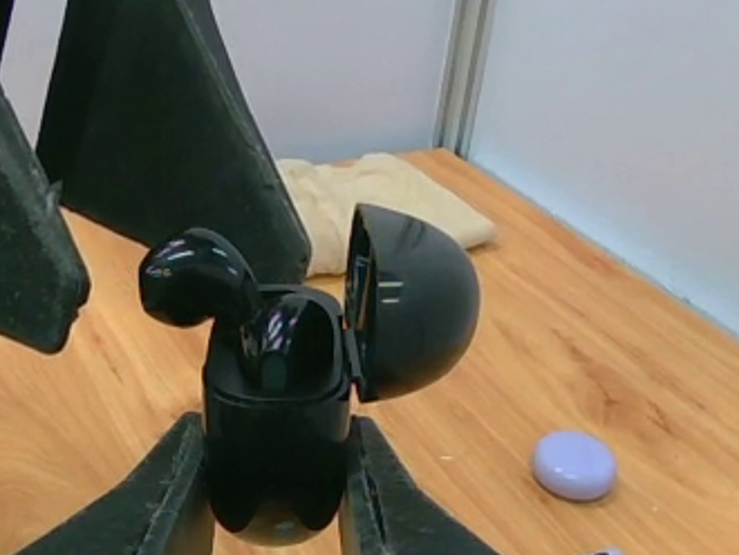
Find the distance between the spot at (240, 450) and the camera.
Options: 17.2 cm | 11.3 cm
11.3 cm
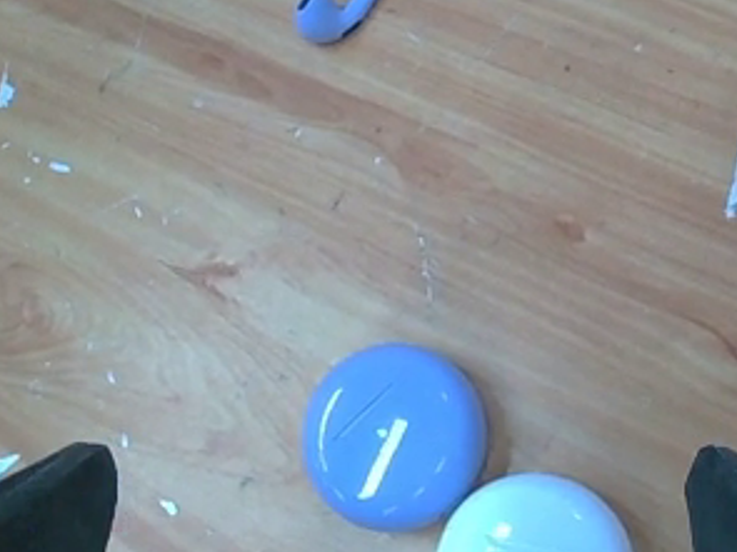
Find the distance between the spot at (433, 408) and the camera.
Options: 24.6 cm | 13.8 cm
24.6 cm
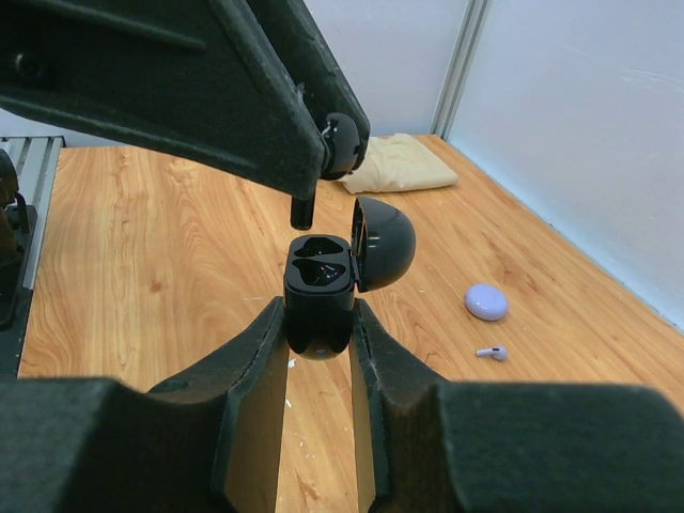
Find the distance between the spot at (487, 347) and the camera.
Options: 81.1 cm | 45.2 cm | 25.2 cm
45.2 cm
